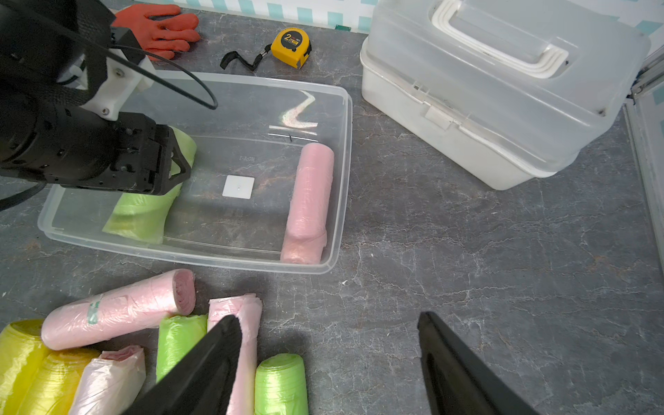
How far is the white sticker @ 237,185 from me, looking through this camera? Roughly 33.3 cm from the viewpoint.
I'd like the distance from the camera to the yellow tape measure @ 291,47. The depth is 38.4 cm.
How far does the table @ 467,268 sit from the yellow tape measure @ 291,47? I'd say 40.6 cm.
Is the point at 351,214 less than 80 cm away from where the picture was taken? Yes.
State how much farther from the camera the orange glove @ 161,28 is than the table @ 467,268. Close to 12.6 cm.
